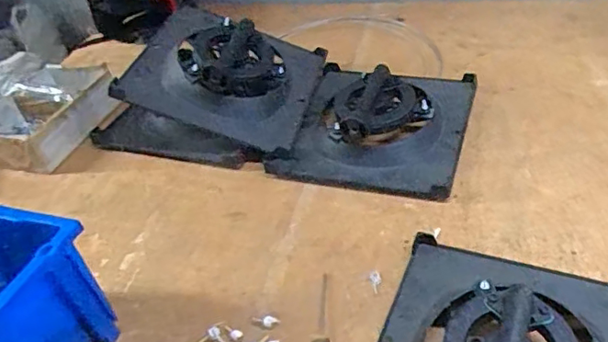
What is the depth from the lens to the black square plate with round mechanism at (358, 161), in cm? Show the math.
Opposite edges: (263, 160), (451, 186)
Actual span across the view ≈ 32.9 cm
Span in the image = √((451 − 263)² + (186 − 160)²) = 190 px
Focal length ≈ 540 px
Depth = focal length × actual span ÷ span in the image = 540 × 32.9 ÷ 190 = 93.5 cm
